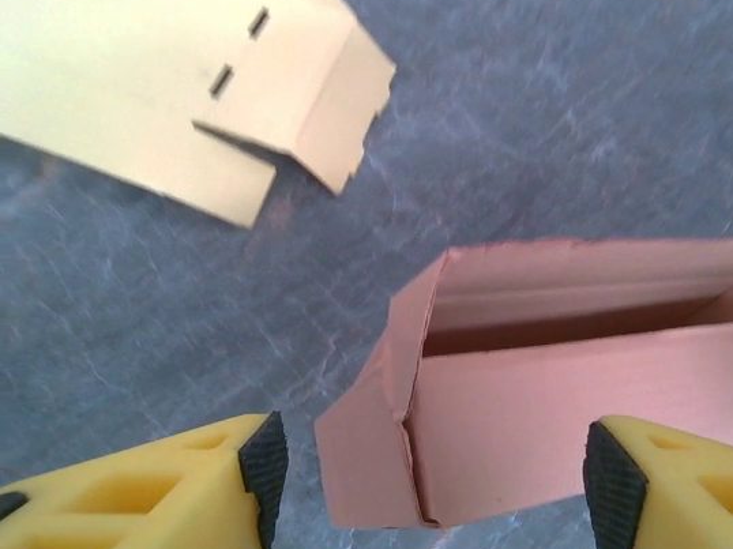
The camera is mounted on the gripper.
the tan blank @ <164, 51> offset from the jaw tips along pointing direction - 21.6 cm.
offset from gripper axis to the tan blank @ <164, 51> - Left: 14.0 cm, then up: 4.2 cm.
